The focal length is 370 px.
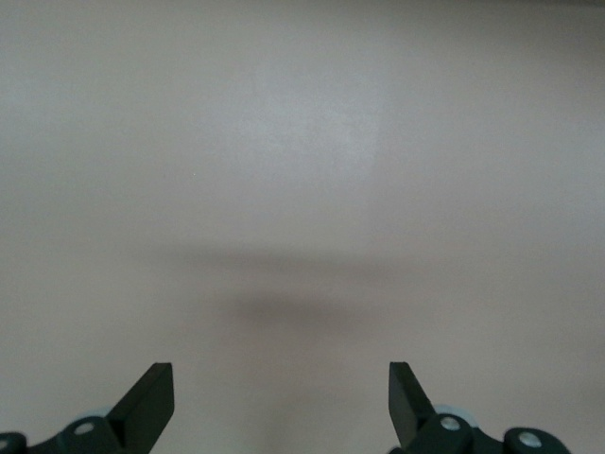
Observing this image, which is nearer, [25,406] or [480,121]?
[480,121]

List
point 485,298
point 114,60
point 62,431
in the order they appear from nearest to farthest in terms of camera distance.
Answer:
point 62,431 < point 114,60 < point 485,298

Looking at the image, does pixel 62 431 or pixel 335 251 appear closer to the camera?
pixel 62 431

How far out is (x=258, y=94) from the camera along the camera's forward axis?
0.507 m

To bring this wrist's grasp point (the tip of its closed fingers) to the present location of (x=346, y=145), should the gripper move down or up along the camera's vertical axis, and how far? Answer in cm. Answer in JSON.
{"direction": "up", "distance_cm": 18.4}

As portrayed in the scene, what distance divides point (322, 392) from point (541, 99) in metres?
0.541

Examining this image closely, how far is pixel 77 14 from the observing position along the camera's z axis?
0.489 metres

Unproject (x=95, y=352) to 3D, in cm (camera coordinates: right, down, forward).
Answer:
(-33.1, 19.1, 57.3)

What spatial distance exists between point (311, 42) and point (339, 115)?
0.344 ft

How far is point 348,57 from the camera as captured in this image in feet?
1.635

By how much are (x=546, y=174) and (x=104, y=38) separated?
0.649 m

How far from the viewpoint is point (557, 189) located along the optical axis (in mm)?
529

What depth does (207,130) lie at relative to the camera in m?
0.516

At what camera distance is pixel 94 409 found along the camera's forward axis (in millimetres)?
588

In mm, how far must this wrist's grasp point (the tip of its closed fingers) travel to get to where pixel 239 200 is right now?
393

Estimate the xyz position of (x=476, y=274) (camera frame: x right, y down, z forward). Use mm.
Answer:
(259, 66, 551)

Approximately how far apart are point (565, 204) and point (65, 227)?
0.740 meters

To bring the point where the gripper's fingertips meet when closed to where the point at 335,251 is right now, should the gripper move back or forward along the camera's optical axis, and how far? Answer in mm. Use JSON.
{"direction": "forward", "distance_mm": 381}

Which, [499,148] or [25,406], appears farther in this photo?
[25,406]

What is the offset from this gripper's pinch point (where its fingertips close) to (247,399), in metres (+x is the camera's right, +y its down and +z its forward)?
(-0.083, 0.209, 0.422)

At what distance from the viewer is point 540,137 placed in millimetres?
516

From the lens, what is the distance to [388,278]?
21.74 inches

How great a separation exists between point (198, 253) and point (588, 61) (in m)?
0.610

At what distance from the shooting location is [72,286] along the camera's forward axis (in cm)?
55.6

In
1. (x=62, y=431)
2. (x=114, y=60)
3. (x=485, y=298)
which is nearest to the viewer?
(x=62, y=431)

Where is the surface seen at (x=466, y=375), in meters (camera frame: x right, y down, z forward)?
(0.256, 0.230, 0.578)

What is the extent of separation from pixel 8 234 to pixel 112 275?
0.541ft
